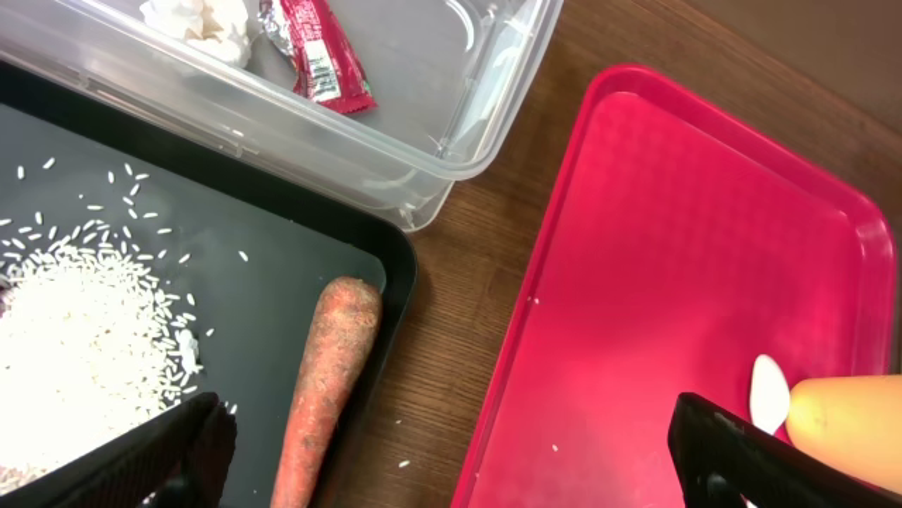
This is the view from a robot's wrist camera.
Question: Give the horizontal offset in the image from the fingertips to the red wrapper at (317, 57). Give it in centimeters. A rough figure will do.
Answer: 8 left

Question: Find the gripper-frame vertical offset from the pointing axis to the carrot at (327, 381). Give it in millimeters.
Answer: 83 down

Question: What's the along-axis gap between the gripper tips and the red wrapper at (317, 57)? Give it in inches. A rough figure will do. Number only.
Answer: 9

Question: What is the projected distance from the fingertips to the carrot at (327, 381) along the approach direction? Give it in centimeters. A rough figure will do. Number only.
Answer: 10

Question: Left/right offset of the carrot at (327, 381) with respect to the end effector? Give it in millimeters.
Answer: 60 left

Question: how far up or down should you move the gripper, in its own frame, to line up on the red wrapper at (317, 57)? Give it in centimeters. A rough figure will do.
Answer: 6 up

